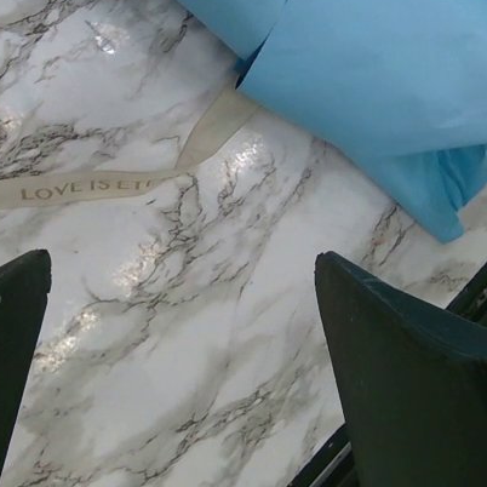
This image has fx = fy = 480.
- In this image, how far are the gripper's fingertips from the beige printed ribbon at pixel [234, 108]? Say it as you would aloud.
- seventeen centimetres
